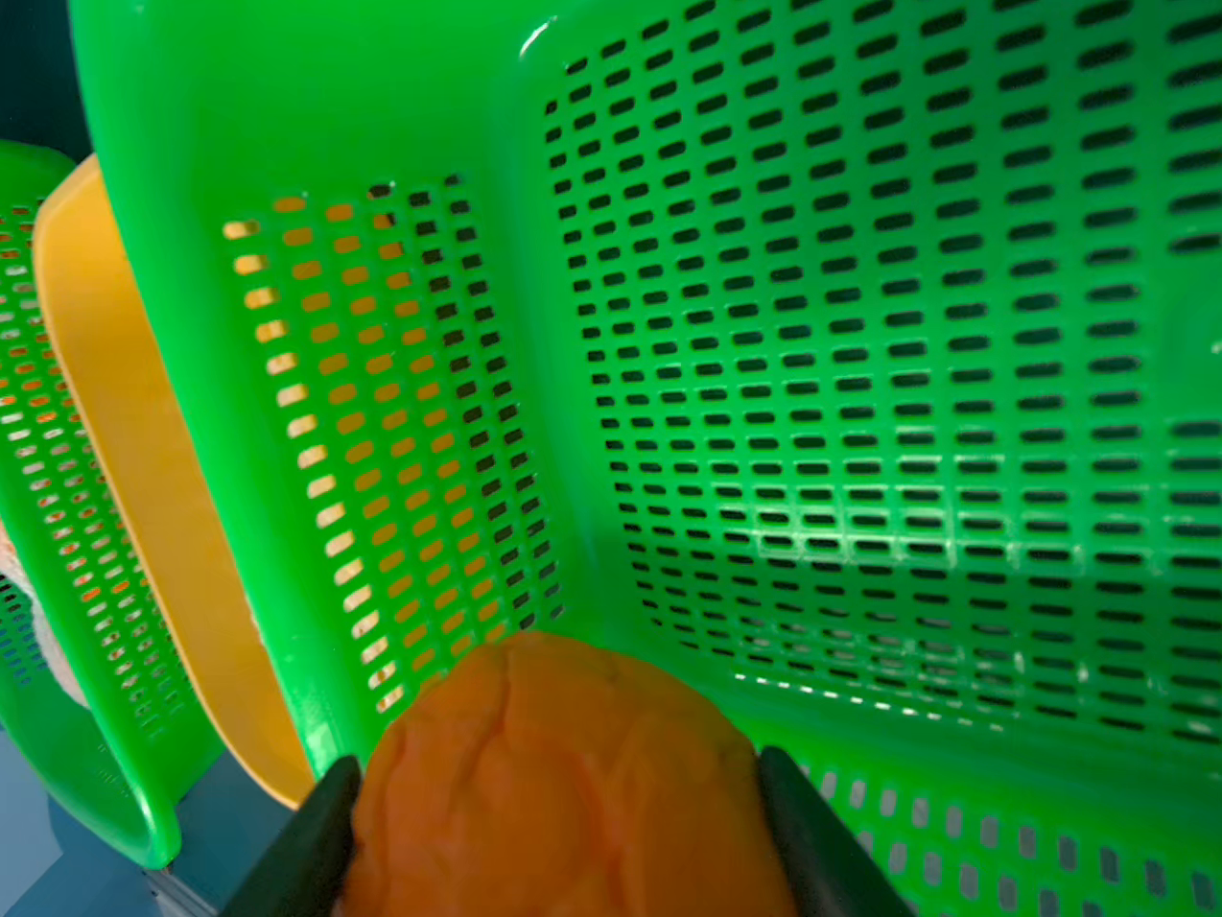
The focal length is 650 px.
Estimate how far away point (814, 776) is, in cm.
18.6
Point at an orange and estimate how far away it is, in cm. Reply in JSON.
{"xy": [565, 897], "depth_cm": 7.1}
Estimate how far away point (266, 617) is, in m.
0.167
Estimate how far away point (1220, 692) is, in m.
0.138
